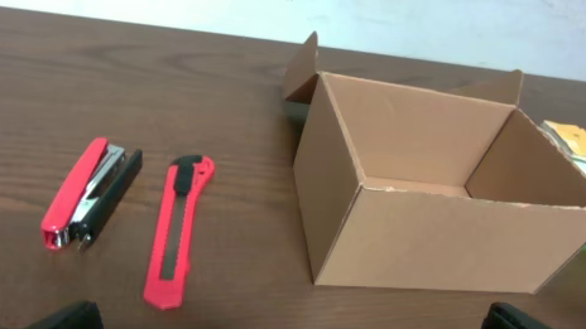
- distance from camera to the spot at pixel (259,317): 258 mm
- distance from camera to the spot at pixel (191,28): 576 mm
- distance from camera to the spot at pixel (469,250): 276 mm
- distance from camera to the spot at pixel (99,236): 277 mm
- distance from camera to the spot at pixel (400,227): 252 mm
